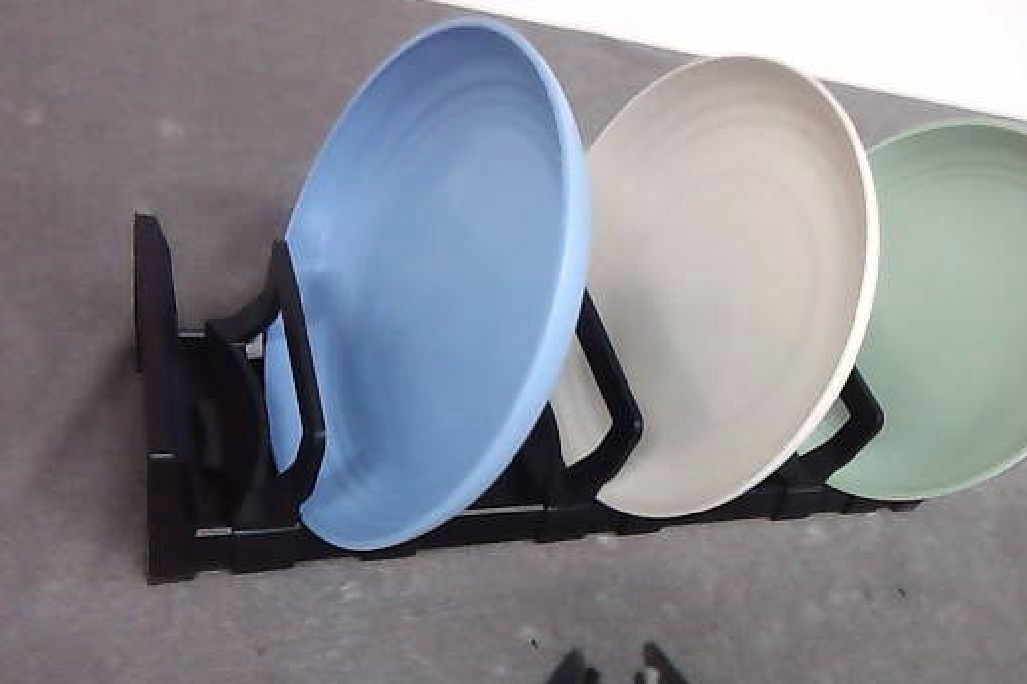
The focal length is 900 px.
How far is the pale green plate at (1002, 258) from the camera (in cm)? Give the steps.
Real size ~ 18.3 cm
Edges: (963, 485), (1009, 123)
Apparent size = sqrt((1009 - 963)**2 + (485 - 123)**2) = 365 px
Distance = focal length * real size / apparent size = 900 * 18.3 / 365 = 45.1 cm
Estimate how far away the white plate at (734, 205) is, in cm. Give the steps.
Real size ~ 19.4 cm
Edges: (733, 58), (733, 496)
Apparent size = 496 - 58 = 438 px
Distance = focal length * real size / apparent size = 900 * 19.4 / 438 = 39.9 cm
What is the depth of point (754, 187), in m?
0.407
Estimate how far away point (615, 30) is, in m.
0.759
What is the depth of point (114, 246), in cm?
43.8
